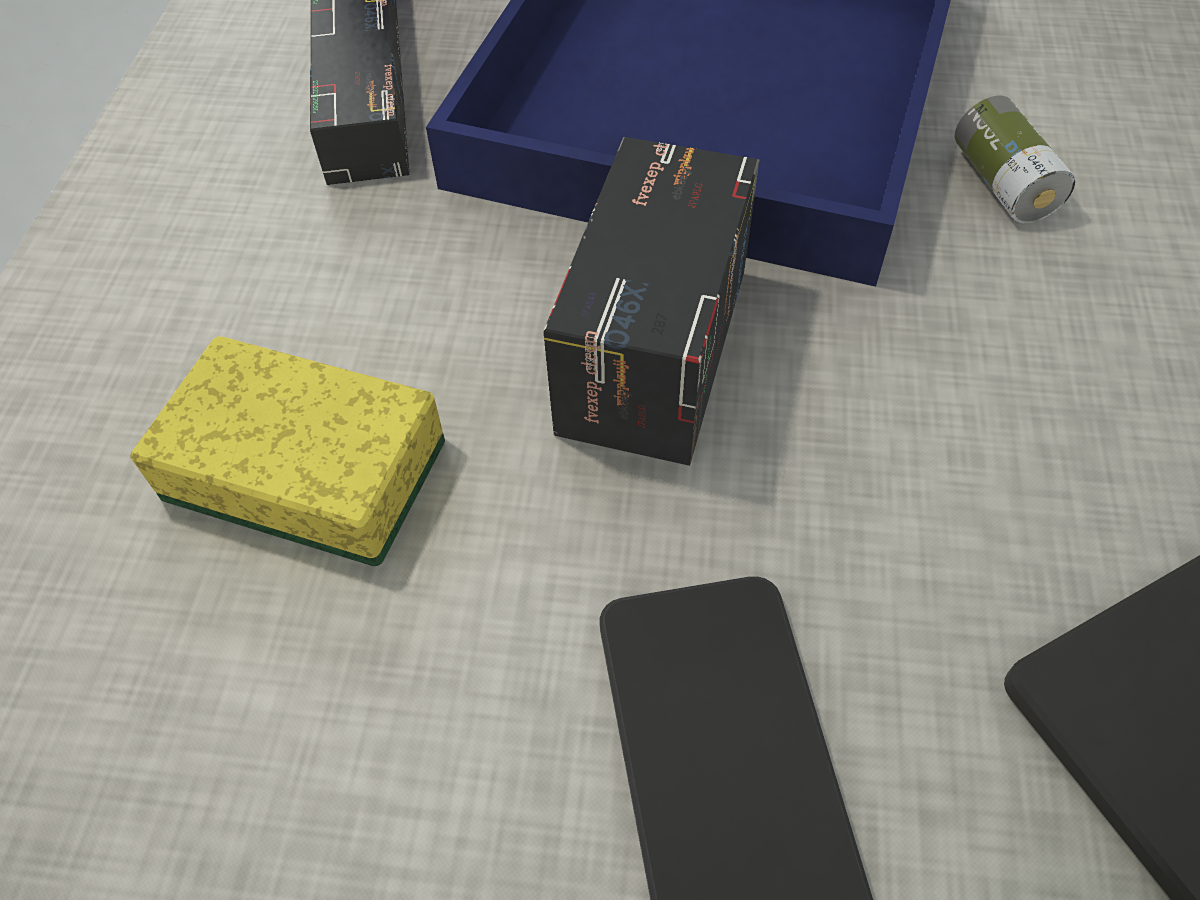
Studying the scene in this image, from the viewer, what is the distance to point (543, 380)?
1.527 ft

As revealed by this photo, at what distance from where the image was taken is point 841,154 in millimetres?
544

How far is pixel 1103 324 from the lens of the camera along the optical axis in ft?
1.567

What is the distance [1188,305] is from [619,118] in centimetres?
30.4

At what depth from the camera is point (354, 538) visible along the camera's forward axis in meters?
0.395

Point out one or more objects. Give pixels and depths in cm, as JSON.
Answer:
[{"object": "battery", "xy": [1014, 159], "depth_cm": 50.0}, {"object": "box", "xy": [650, 299], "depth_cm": 39.7}]

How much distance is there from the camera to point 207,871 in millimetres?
348

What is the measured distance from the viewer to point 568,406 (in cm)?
42.6

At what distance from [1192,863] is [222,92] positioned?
1.952ft

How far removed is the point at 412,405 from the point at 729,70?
0.999 ft

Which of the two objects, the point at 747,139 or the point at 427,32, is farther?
the point at 427,32

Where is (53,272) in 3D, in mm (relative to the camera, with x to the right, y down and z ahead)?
(-274, -89, 511)

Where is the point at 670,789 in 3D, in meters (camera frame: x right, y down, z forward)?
(0.024, 0.117, 0.352)

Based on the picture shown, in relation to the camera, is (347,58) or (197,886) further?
(347,58)

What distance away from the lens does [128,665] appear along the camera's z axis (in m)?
0.391

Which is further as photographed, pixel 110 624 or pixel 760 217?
pixel 760 217

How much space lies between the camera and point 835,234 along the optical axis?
1.562 feet

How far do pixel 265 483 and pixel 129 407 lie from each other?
0.111 m
